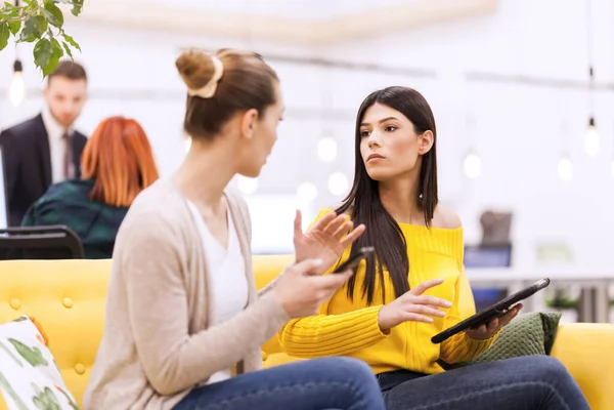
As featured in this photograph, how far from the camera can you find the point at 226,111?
3.07 meters

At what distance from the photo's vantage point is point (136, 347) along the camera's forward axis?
2.94 m

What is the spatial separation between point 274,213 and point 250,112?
15.0 meters

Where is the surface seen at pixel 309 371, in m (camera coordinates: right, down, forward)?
(0.00, 0.32, 2.99)

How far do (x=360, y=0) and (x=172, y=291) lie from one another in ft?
51.4

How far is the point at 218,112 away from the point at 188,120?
0.26ft

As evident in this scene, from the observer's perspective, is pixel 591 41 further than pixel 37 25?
Yes

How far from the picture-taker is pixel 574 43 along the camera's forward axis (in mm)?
15964

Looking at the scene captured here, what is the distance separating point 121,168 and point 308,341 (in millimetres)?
2714

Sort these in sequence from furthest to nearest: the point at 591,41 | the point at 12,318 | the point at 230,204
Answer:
the point at 591,41
the point at 12,318
the point at 230,204

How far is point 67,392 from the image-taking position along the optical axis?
3.61 meters

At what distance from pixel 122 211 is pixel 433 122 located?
249 cm

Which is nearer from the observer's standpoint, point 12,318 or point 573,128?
point 12,318

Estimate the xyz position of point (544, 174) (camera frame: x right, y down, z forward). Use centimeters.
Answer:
(248, -31, 1631)

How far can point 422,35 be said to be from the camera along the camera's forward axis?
17.3 m

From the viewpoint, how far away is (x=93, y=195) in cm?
666

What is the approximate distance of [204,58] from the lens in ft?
10.0

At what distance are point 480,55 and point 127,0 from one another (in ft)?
12.5

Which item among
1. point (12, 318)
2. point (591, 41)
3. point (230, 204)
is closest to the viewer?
point (230, 204)

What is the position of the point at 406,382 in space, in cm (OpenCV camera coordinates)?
(25, 45, 397)

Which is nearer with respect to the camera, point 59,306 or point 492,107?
point 59,306

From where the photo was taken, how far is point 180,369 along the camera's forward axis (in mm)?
2831

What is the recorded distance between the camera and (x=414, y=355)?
4.13 m
